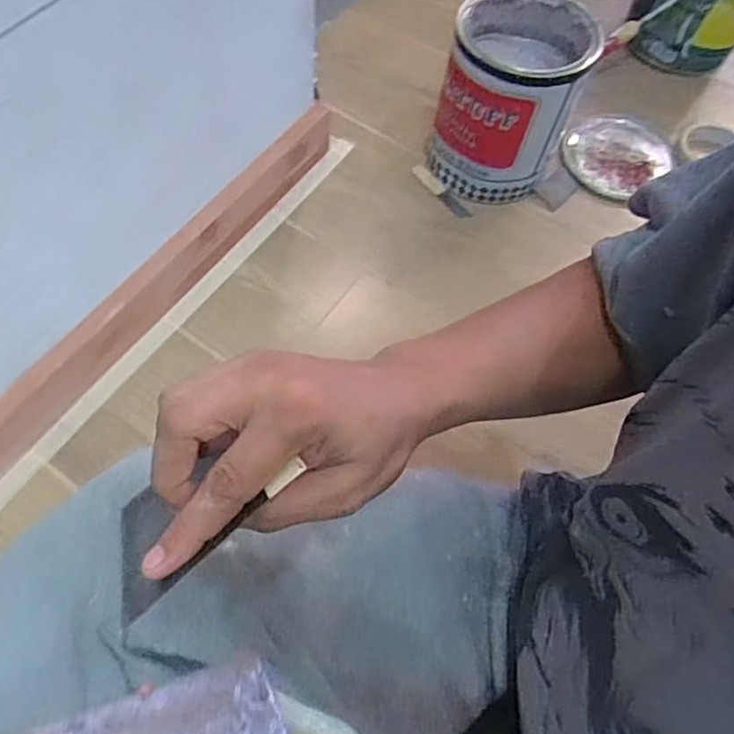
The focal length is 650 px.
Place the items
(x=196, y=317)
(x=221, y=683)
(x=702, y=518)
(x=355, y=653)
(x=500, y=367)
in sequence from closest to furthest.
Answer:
(x=221, y=683) < (x=702, y=518) < (x=500, y=367) < (x=355, y=653) < (x=196, y=317)

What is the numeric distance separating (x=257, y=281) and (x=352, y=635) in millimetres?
466

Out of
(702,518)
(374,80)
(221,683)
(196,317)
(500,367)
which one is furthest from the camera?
(374,80)

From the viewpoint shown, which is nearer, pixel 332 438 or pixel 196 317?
pixel 332 438

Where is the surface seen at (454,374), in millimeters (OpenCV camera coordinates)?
(47, 3, 361)

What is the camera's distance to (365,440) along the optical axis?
0.307 m

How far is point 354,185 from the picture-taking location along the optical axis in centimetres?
88.6

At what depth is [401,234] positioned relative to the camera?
2.696 ft

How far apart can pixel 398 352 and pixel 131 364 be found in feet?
1.472

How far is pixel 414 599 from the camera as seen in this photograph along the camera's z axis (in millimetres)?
448

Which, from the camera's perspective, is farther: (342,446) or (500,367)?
(500,367)

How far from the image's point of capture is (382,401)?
0.326 m

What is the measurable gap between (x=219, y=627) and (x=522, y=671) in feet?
0.654

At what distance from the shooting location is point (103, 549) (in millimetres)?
445

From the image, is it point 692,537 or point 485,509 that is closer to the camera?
point 692,537

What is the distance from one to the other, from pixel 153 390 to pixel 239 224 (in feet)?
0.749

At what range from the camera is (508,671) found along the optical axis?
0.422 meters

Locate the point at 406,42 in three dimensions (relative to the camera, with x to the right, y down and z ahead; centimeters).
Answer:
(6.0, -51.1, 100.4)

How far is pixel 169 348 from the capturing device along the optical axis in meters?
0.729

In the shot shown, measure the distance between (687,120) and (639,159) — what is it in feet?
0.639

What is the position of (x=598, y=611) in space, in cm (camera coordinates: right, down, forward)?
(12.7, 13.5, 38.0)

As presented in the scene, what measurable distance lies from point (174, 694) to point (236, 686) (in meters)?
0.029

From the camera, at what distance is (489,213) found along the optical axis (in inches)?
34.11
